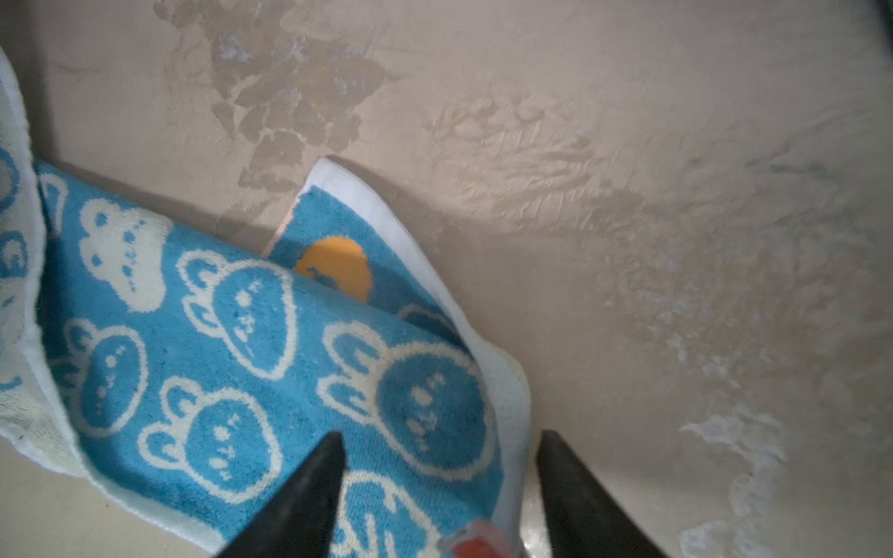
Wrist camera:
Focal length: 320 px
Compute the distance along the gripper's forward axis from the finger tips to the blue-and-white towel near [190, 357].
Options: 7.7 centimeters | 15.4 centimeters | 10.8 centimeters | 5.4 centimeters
5.4 centimeters
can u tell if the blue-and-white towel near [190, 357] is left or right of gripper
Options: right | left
left
